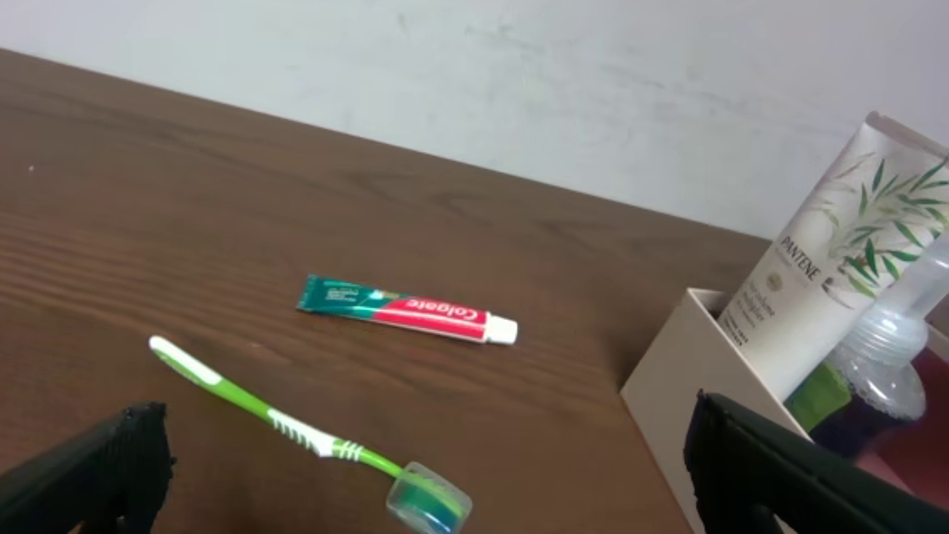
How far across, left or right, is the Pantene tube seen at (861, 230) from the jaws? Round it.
20 centimetres to the right
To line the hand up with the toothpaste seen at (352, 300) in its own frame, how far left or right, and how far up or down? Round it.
4 centimetres to the left, 13 centimetres down
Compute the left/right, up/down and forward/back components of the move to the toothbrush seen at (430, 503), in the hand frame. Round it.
1 centimetre to the right, 15 centimetres down, 10 centimetres forward
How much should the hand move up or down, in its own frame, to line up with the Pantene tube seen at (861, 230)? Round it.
3 centimetres down
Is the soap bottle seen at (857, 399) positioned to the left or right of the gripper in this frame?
Right
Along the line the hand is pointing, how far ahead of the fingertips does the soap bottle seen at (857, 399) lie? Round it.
13 centimetres
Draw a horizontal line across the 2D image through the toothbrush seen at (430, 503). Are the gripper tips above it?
Yes
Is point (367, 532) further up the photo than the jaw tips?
No
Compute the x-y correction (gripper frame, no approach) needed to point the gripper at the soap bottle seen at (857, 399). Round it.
21 centimetres to the right, 11 centimetres down
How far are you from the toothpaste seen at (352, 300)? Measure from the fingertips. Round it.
27 centimetres
